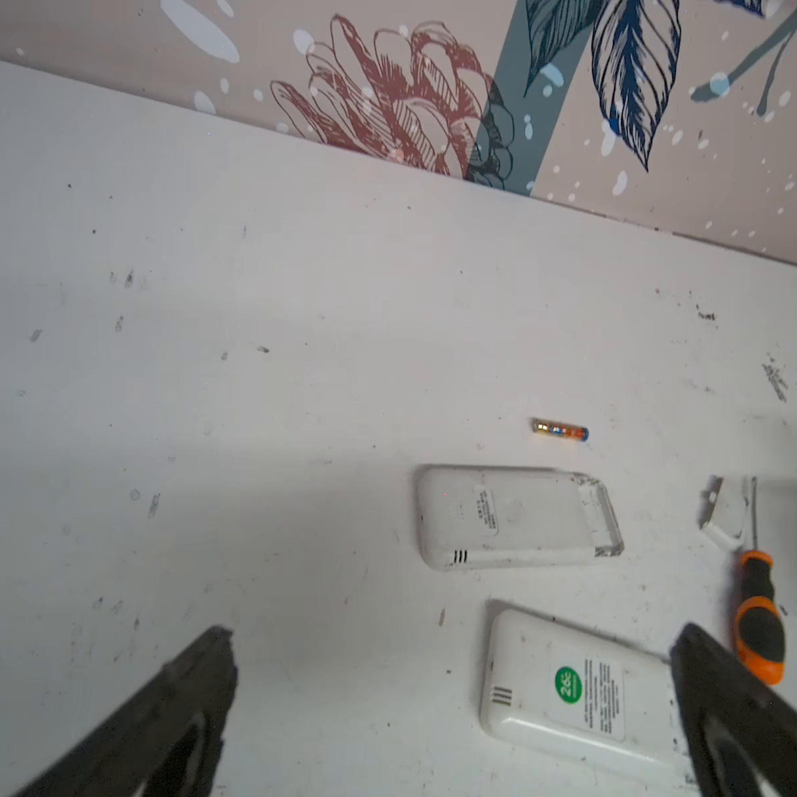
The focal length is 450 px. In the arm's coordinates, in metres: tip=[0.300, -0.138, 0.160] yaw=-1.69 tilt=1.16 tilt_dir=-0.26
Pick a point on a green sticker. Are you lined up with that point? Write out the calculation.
Green sticker: pixel (566, 679)
Going straight down, the gripper lands at: (346, 716)
Gap right in the image ≈ 0.107 m
Gap up in the image ≈ 0.015 m
Image right, in the arm's axes = (cos(yaw), sin(yaw)) = (cos(-1.69), sin(-1.69)) = (-0.119, -0.993)
Image up, in the arm's axes = (-sin(yaw), cos(yaw)) = (0.993, -0.119)
Move = gap right × image right + gap up × image up = 0.107 × (-0.119, -0.993) + 0.015 × (0.993, -0.119) = (0.002, -0.108) m
Target = tip + move = (0.300, -0.138) + (0.002, -0.108) = (0.302, -0.246) m
Length of the move = √(0.002² + (-0.108)²) = 0.108 m
Lined up (within 0.02 m)? 0.108 ≥ 0.02, so no
